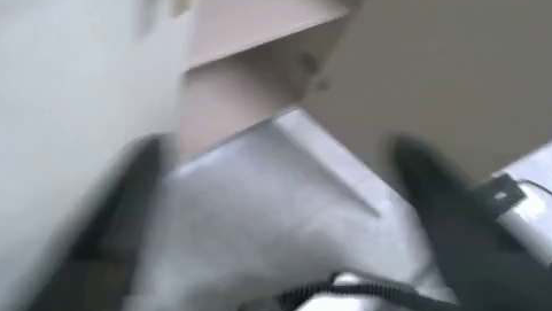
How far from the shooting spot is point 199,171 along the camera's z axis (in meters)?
0.88

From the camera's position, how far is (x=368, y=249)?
0.96 meters

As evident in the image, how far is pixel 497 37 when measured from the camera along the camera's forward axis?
0.56 meters

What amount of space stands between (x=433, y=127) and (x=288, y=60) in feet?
1.20

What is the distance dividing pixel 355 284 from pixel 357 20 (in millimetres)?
475

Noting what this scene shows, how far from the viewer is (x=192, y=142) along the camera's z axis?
0.73 m

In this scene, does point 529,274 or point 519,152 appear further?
point 519,152

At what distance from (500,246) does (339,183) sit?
0.94 m

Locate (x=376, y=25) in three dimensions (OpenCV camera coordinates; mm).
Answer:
(179, -233, 682)

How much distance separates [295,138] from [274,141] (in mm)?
66

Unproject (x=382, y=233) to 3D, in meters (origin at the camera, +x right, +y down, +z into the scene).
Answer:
(0.281, 0.209, 1.005)

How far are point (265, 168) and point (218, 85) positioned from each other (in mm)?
249

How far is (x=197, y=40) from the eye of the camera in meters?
0.50

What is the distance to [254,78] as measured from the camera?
2.845 feet

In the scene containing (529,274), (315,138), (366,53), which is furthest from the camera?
(315,138)

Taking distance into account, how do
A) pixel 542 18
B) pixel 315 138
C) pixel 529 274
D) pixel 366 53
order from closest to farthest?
pixel 529 274
pixel 542 18
pixel 366 53
pixel 315 138

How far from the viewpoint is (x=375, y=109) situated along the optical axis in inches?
30.63

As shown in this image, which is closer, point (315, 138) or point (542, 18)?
point (542, 18)

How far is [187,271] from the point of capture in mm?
761

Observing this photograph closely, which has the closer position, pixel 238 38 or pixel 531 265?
pixel 531 265

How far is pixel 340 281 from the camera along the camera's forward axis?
2.003 feet

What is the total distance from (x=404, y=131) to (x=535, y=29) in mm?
278

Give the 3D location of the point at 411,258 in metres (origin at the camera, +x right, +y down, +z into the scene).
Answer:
(0.356, 0.275, 1.001)
